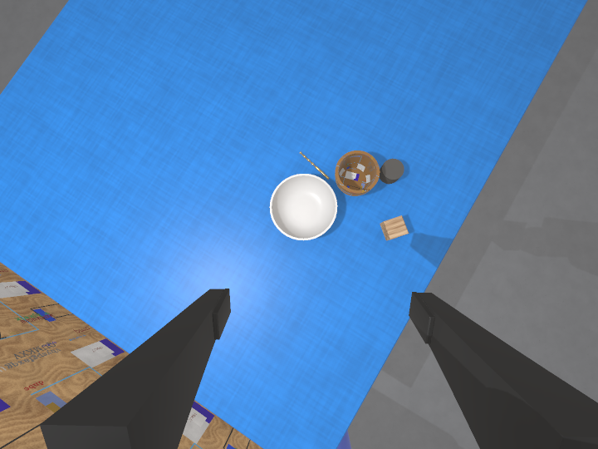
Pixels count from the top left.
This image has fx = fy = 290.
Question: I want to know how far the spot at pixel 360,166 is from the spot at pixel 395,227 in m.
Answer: 0.11 m.

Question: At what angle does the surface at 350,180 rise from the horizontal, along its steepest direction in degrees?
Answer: 0°.

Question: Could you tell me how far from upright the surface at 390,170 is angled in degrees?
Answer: 90°.

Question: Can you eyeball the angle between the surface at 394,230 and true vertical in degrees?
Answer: 90°.

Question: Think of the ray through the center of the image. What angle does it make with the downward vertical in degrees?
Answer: 8°.

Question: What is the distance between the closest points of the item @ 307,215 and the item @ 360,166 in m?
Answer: 0.01 m.

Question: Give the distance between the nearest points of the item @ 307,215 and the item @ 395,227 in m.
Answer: 0.07 m.

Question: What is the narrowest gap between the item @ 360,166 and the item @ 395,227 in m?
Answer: 0.05 m.

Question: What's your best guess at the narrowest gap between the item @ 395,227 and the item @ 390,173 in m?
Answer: 0.05 m.

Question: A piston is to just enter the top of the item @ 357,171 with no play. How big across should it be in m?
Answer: 0.05 m.

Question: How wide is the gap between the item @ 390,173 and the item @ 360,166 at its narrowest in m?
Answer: 0.01 m.

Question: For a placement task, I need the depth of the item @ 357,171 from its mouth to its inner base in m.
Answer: 0.04 m.

